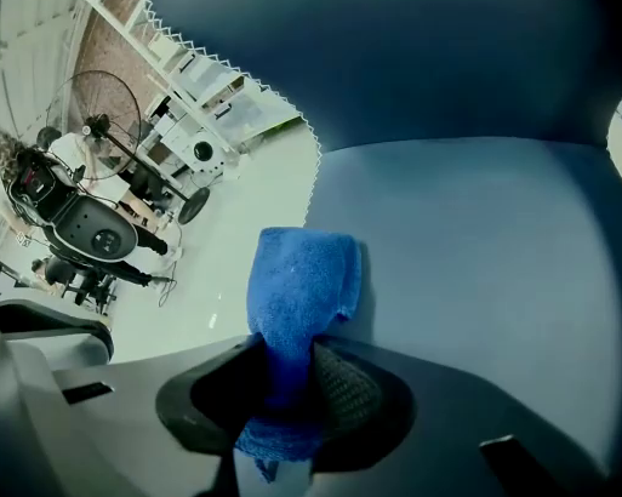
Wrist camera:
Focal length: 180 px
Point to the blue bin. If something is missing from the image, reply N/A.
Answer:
N/A
Do you see a blue cloth anywhere? Answer yes or no.
Answer:
Yes.
Estimate how far from the lens the spot at pixel [307, 175] is. A rough figure will do. Tell me briefly.
Answer:
100 cm.
